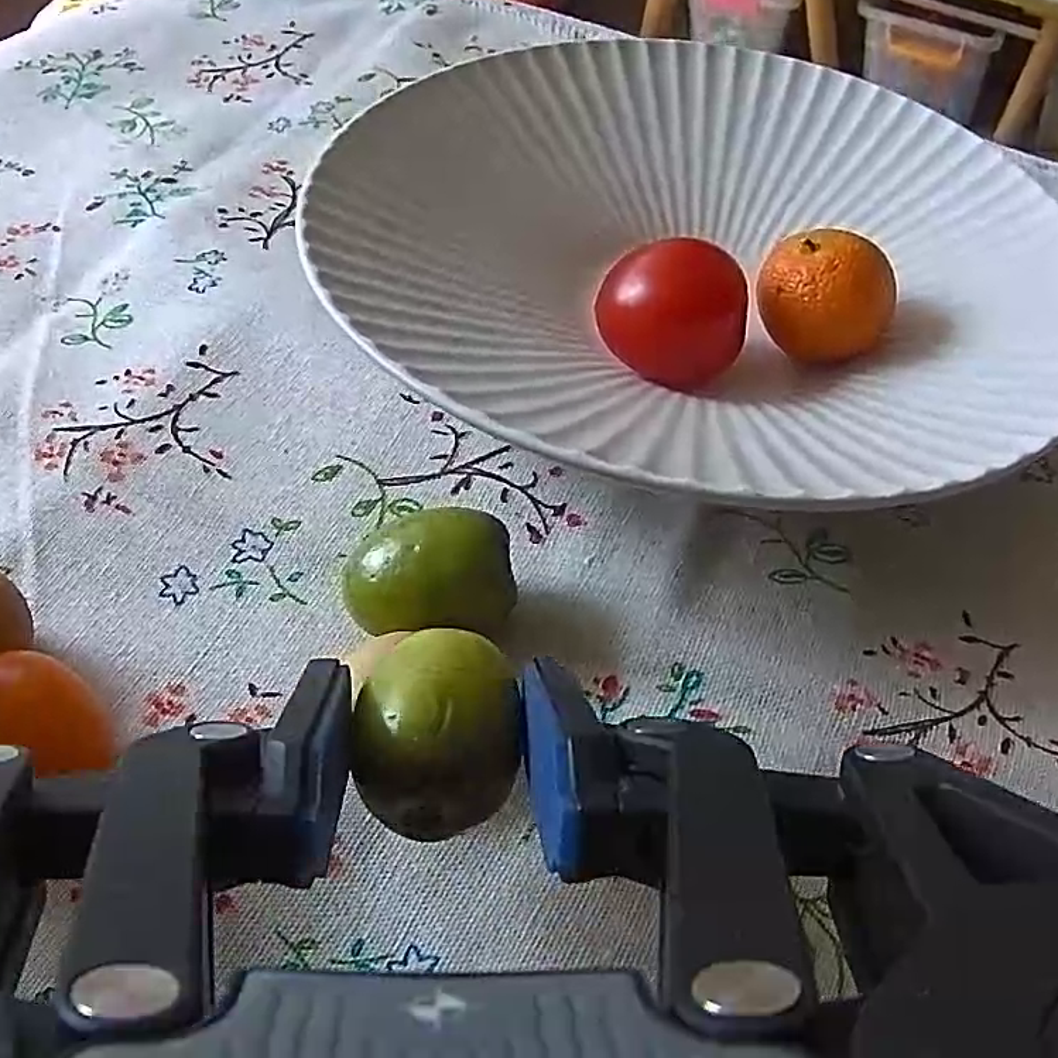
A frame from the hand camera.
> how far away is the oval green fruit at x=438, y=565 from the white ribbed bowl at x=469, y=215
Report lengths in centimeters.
12.2 cm
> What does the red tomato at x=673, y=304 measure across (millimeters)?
35 mm
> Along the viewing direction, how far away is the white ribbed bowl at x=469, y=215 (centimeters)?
27.7 cm
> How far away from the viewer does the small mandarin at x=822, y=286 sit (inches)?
9.3 in
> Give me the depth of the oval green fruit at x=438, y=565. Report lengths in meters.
0.189 m
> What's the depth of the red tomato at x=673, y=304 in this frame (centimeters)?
23.4 cm
